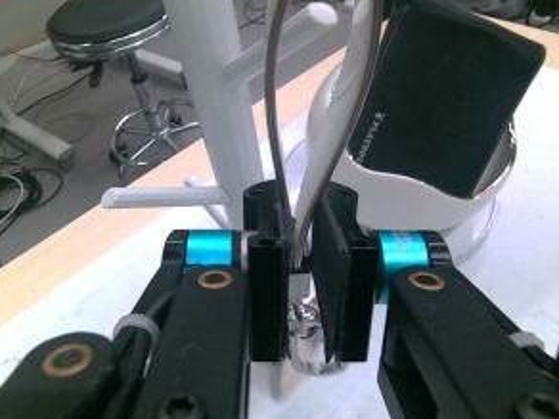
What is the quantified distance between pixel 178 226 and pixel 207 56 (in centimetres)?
23.0

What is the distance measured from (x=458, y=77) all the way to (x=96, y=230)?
1.023ft

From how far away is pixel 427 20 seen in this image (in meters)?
0.23

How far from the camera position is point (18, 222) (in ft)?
4.11

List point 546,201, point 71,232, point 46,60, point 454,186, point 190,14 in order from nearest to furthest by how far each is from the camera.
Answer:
point 190,14 → point 454,186 → point 546,201 → point 71,232 → point 46,60

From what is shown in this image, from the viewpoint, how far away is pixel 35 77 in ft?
6.13

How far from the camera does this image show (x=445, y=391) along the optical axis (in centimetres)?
5.6

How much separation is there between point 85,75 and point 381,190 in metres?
1.94

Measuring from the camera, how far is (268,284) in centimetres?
8.4

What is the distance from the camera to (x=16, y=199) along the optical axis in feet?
4.30

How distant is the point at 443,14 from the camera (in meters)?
0.23

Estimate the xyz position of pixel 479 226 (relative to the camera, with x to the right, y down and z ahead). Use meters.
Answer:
(0.142, 0.012, 0.301)

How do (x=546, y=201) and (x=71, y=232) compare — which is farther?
(x=71, y=232)

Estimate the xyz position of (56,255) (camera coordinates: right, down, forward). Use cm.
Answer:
(-19.6, 4.0, 35.4)

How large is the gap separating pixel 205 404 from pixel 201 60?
0.347ft

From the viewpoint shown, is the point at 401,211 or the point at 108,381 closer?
the point at 108,381

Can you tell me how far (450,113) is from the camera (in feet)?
0.84
